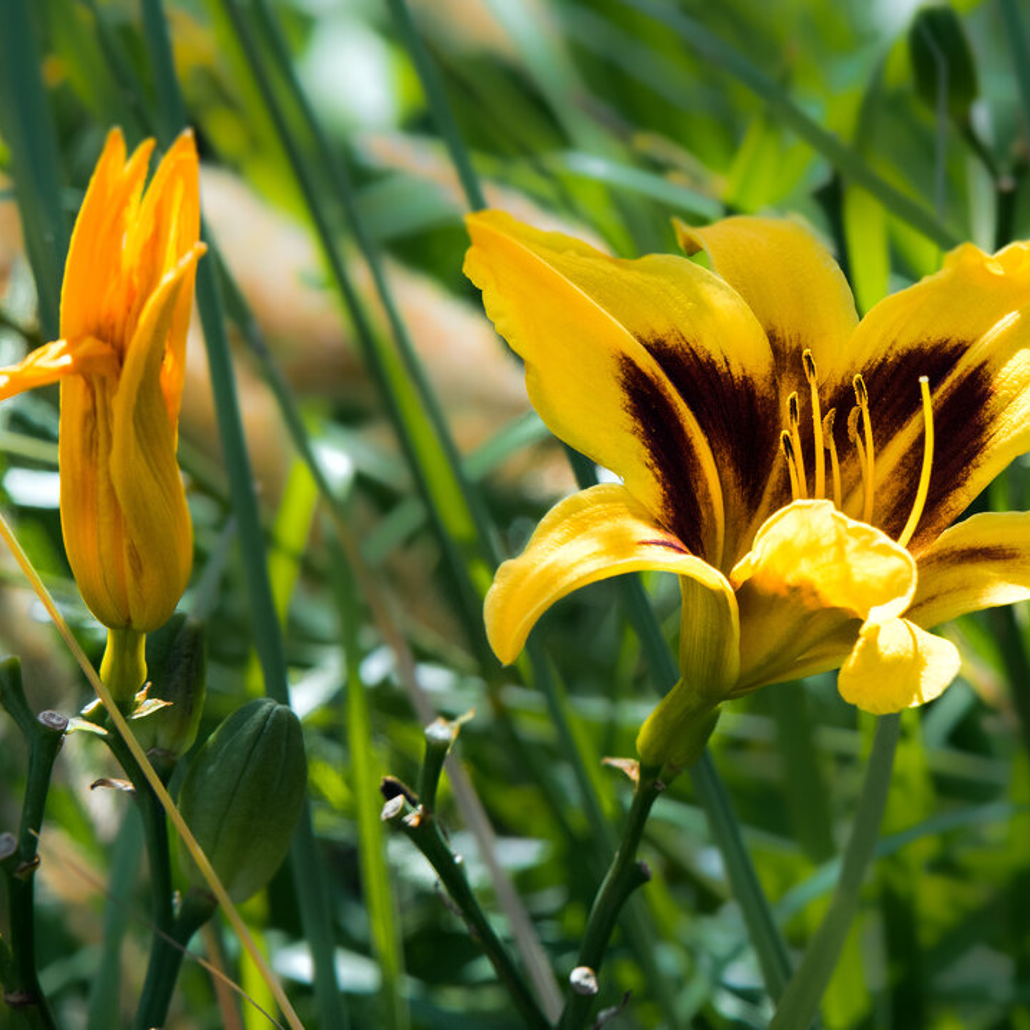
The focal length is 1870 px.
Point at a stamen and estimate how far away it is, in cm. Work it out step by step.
Pixel: (925, 462)
Opposite edges: (908, 542), (928, 378)
Apparent size = sqrt((928 - 908)^2 + (542 - 378)^2) = 165 px
Physical size ≈ 2.3 cm
Distance = focal length * physical size / apparent size = 1870 * 2.3 / 165 = 26.1 cm
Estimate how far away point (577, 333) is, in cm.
25.7
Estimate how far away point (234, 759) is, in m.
0.26
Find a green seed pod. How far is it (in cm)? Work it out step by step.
Pixel: (247, 795)
Opposite edges: (231, 900), (264, 697)
Apparent size = sqrt((264 - 231)^2 + (900 - 697)^2) = 206 px
Physical size ≈ 2.8 cm
Distance = focal length * physical size / apparent size = 1870 * 2.8 / 206 = 25.4 cm
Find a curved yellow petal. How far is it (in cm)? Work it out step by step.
Pixel: (152, 456)
Opposite edges: (148, 629), (197, 243)
Apparent size = sqrt((197 - 148)^2 + (629 - 243)^2) = 389 px
Physical size ≈ 5.1 cm
Distance = focal length * physical size / apparent size = 1870 * 5.1 / 389 = 24.5 cm
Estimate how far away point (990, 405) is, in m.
0.28
